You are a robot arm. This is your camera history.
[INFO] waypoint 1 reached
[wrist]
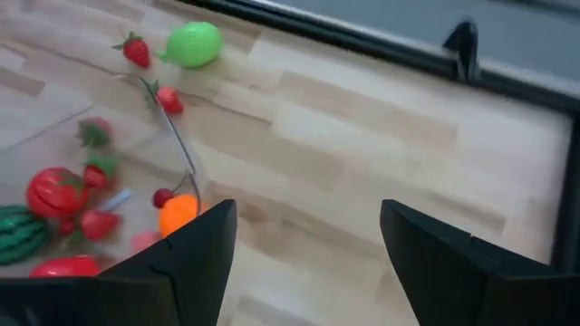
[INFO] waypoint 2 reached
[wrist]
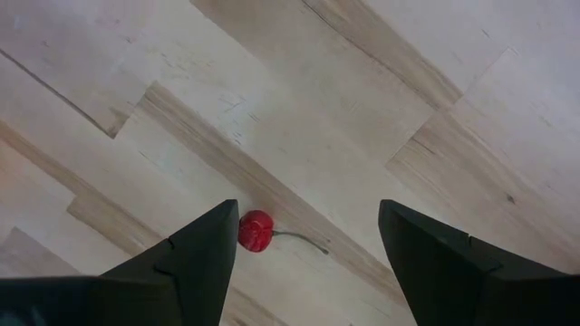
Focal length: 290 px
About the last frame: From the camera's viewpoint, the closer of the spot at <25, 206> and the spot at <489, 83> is the spot at <489, 83>.
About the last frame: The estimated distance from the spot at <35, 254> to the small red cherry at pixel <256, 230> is 14.9cm.
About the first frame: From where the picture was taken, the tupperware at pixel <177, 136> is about 36.7cm away.
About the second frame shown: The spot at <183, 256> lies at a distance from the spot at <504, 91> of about 17.4cm.
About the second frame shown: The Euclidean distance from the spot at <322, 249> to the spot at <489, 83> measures 13.0cm.
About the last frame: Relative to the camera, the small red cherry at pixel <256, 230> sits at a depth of 15.9cm.
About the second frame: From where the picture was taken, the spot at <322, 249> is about 17.9cm away.
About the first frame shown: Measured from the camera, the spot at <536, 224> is 31.0cm away.
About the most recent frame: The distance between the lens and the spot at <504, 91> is 15.5cm.
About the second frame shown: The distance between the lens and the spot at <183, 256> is 6.4cm.
